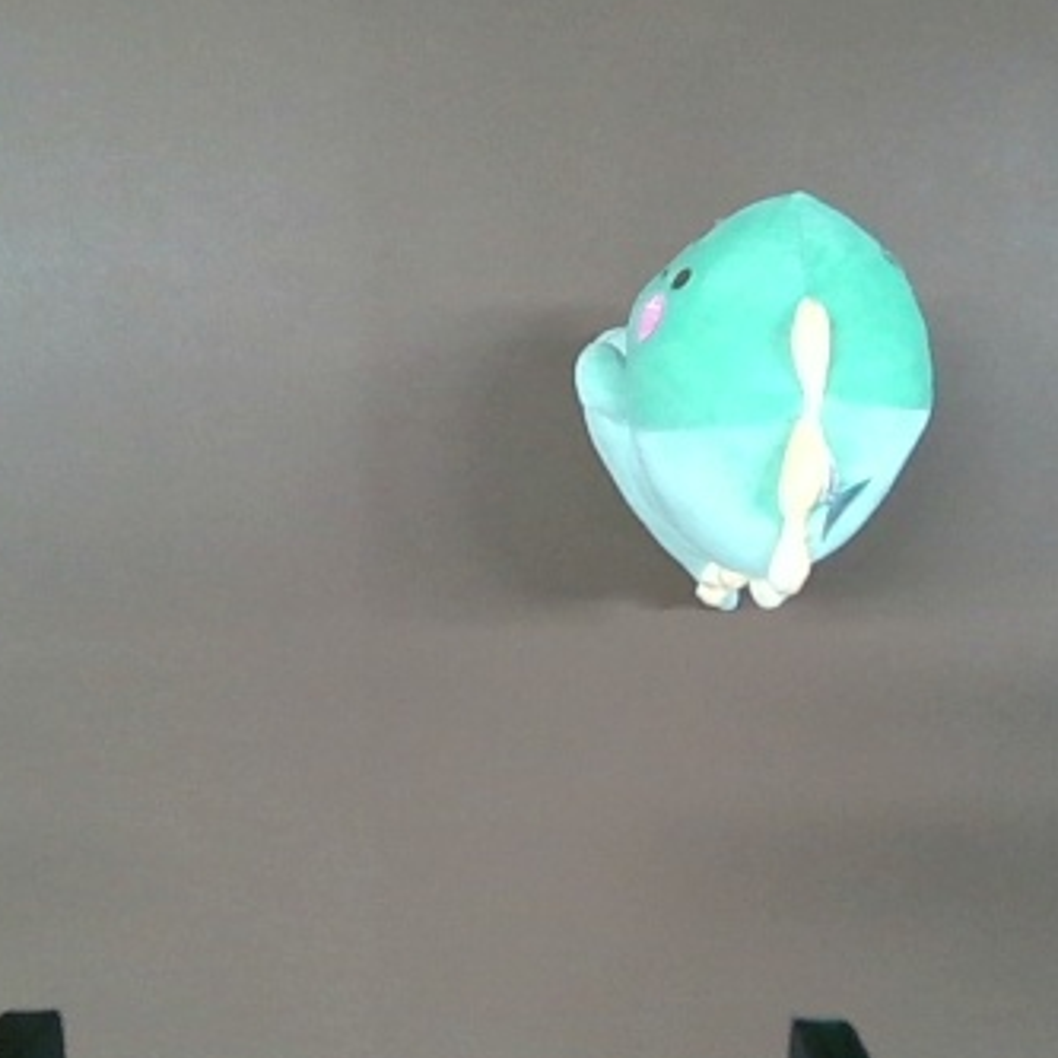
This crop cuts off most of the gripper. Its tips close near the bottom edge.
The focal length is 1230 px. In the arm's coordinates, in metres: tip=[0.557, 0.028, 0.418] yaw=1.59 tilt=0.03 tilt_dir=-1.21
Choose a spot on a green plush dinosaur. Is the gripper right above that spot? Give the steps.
Green plush dinosaur: at (760, 389)
Spot straight below the gripper: (510, 617)
Offset right in the picture ~ 0.085 m
Offset up in the picture ~ 0.097 m
Picture right, in the arm's axes = (cos(yaw), sin(yaw)) = (cos(1.59), sin(1.59)) = (-0.019, 1.000)
Picture up, in the arm's axes = (-sin(yaw), cos(yaw)) = (-1.000, -0.019)
Move = offset right * picture right + offset up * picture up = 0.085 * (-0.019, 1.000) + 0.097 * (-1.000, -0.019) = (-0.099, 0.083) m
Goal = tip + move = (0.557, 0.028) + (-0.099, 0.083) = (0.458, 0.111) m
Distance to move = sqrt((-0.099)**2 + 0.083**2) = 0.129 m
Lined up (within 0.02 m)? 0.129 >= 0.02, so no
